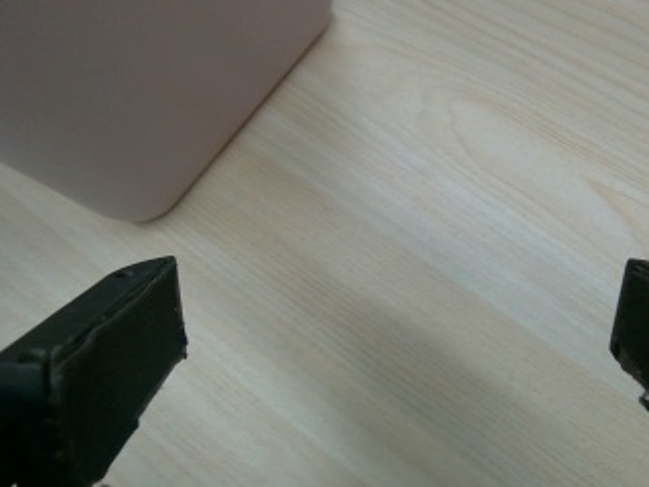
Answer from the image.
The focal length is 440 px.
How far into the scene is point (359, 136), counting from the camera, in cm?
20 cm
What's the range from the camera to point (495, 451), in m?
0.15 m
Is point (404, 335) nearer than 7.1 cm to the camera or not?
no
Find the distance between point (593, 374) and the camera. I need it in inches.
6 in
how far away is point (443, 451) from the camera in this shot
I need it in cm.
16 cm
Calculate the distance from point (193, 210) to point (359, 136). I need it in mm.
79 mm
